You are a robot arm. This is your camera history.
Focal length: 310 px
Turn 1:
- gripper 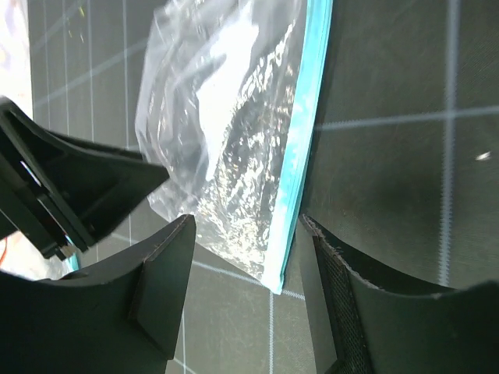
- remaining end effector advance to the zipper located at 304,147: 58 mm
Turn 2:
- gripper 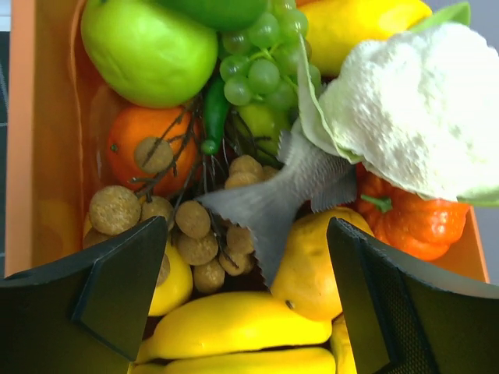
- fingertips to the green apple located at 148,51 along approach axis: 77 mm
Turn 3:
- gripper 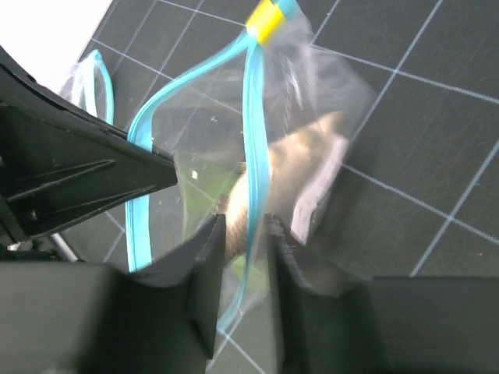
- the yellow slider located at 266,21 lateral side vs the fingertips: right
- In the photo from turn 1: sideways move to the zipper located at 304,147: 36 mm right
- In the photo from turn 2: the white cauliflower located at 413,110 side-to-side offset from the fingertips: 79 mm right
